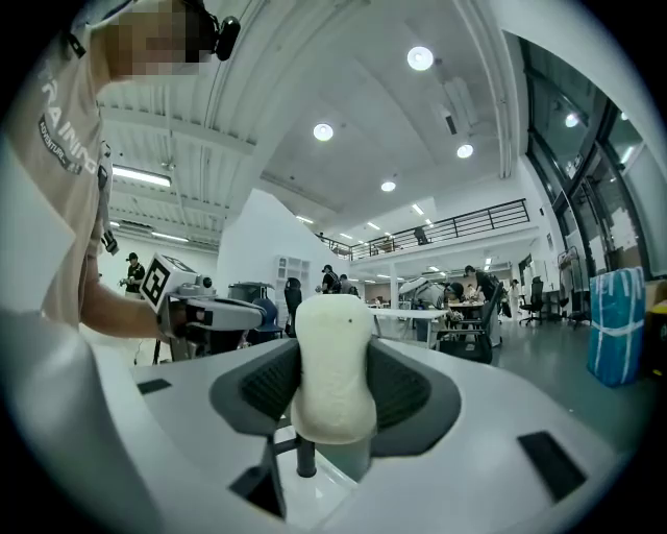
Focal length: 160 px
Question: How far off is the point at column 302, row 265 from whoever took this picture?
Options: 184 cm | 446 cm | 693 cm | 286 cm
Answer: 446 cm

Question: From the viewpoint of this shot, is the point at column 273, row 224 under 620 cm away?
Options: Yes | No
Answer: Yes

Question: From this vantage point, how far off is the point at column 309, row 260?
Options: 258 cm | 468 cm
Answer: 468 cm

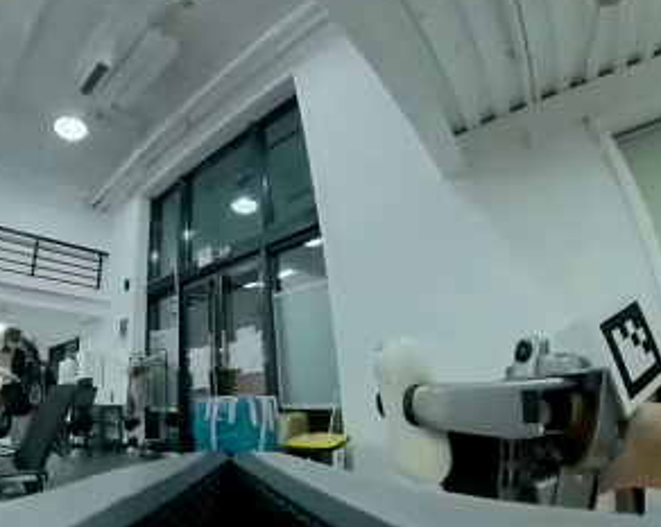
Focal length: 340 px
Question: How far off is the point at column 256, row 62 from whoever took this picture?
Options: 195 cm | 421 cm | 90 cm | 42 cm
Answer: 421 cm

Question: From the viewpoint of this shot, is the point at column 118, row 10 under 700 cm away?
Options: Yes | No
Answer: Yes

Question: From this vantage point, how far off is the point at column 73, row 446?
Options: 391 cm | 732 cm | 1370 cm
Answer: 391 cm

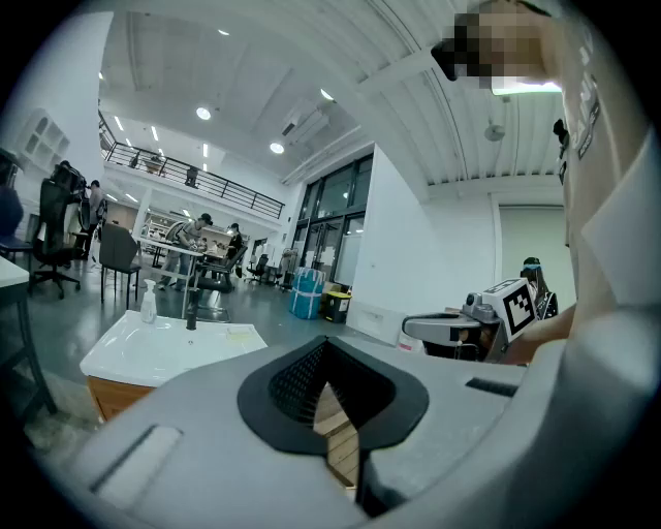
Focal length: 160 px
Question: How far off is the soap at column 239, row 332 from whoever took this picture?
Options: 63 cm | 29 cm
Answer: 63 cm

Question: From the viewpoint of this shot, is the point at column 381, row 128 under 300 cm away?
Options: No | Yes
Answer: Yes

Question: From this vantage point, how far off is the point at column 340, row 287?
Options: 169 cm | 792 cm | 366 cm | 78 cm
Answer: 366 cm

